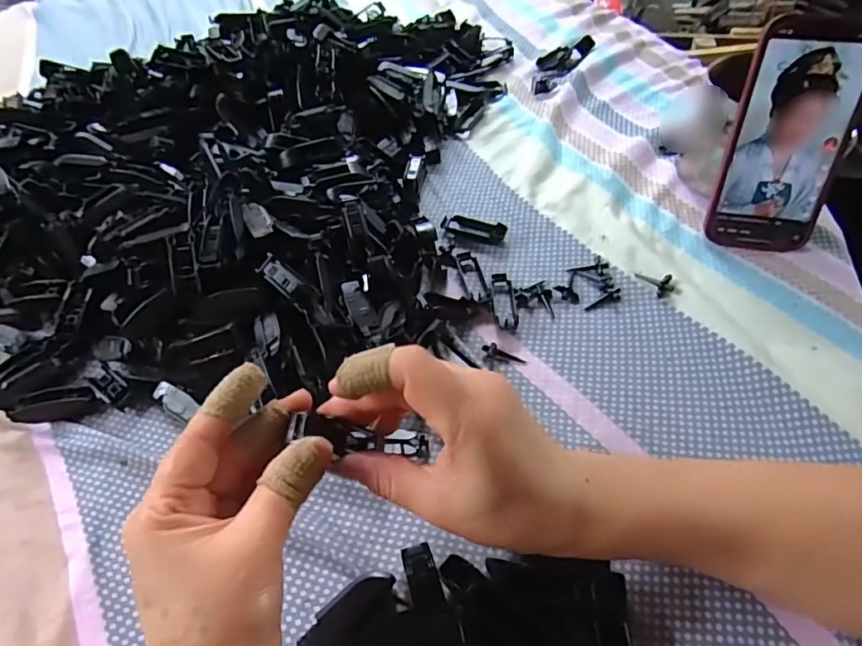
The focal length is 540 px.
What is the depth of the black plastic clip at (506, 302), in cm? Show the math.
Opposite edges: (500, 272), (508, 331)
Real span ≈ 4.4 cm
Span in pixels = √((508 − 500)² + (331 − 272)²) = 60 px
Distance = focal length × real span ÷ span in pixels = 540 × 4.4 ÷ 60 = 39.6 cm
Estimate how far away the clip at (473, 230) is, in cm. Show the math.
Opposite edges: (440, 223), (505, 235)
Real span ≈ 5.5 cm
Span in pixels = √((505 − 440)² + (235 − 223)²) = 66 px
Distance = focal length × real span ÷ span in pixels = 540 × 5.5 ÷ 66 = 45.0 cm
